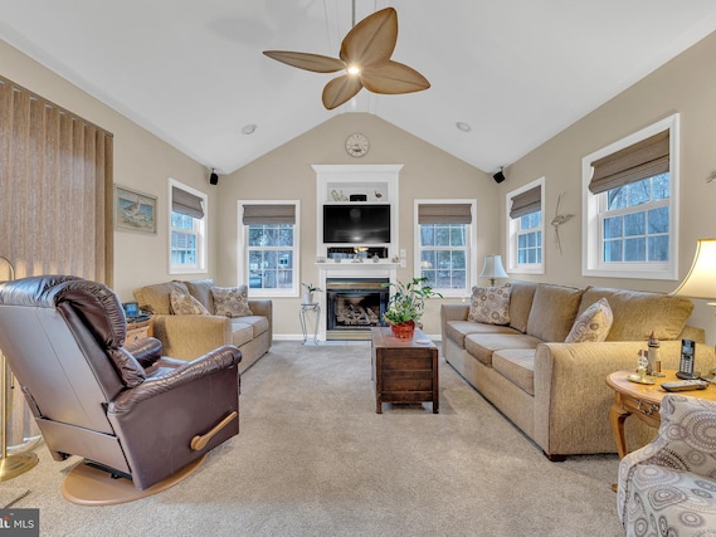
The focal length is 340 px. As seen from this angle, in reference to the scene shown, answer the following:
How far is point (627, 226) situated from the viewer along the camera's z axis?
2.82 meters

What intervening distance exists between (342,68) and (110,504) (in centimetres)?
281

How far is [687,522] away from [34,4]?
379 cm

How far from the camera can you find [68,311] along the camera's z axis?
4.18 feet

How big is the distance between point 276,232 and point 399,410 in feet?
11.4

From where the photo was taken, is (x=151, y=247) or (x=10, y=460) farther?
(x=151, y=247)

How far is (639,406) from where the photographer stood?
5.13 feet

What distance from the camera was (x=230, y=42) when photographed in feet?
9.31

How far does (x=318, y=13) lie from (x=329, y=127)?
7.08 ft

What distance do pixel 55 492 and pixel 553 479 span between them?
2.54 meters

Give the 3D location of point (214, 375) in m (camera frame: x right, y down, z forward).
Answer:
(-0.79, 0.59, 1.83)

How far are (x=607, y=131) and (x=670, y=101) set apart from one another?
1.87 feet

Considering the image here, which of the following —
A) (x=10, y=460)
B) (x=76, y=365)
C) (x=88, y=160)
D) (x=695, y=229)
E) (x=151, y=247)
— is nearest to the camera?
(x=76, y=365)

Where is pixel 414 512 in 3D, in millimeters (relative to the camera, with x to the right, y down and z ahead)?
(259, 1121, 1543)

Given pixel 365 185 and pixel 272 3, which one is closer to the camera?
pixel 272 3

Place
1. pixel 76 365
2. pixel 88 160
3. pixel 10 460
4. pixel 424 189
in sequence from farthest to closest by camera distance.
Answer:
pixel 424 189 > pixel 88 160 > pixel 10 460 > pixel 76 365

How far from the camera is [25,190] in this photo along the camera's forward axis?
6.87 feet

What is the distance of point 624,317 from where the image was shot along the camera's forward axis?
2.25 meters

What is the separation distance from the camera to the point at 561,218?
350 centimetres

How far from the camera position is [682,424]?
116cm

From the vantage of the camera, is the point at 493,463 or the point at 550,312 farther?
the point at 550,312

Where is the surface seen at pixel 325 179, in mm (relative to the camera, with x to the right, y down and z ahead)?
(-498, -1356, 5077)

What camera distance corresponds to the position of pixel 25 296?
1.32 meters
